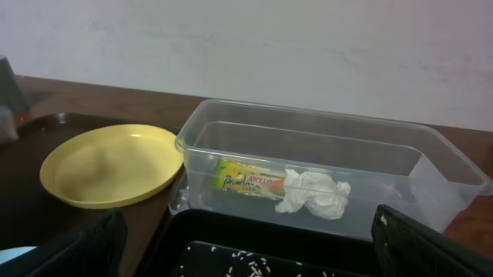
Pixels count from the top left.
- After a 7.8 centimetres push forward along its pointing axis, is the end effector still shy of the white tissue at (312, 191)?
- Yep.
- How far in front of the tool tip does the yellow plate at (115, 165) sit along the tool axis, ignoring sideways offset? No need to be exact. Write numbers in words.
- Twenty-four centimetres.
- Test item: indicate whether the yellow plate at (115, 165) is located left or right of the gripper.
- Left.
